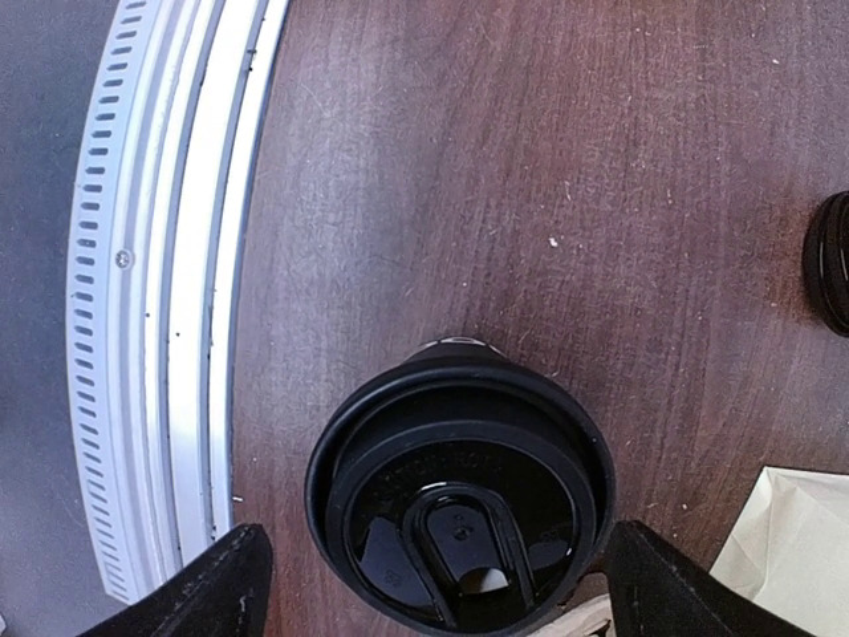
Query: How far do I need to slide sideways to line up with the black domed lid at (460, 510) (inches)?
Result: 0.2 inches right
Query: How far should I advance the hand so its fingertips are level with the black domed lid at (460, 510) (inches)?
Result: 0.5 inches
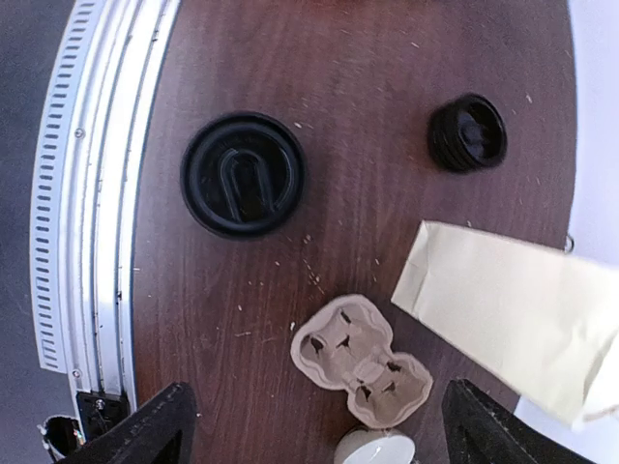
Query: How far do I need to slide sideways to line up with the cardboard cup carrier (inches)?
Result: 2.0 inches right
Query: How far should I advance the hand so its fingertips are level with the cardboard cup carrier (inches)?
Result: 8.0 inches
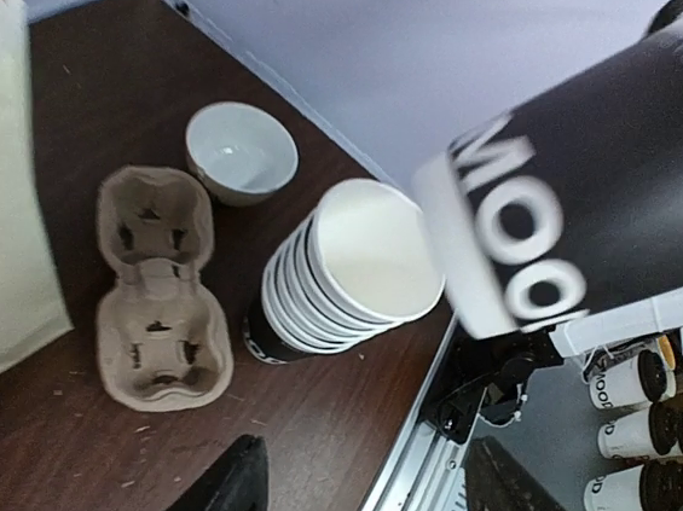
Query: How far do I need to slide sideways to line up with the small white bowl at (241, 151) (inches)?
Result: 5.5 inches left
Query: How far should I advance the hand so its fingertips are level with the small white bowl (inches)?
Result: 14.5 inches
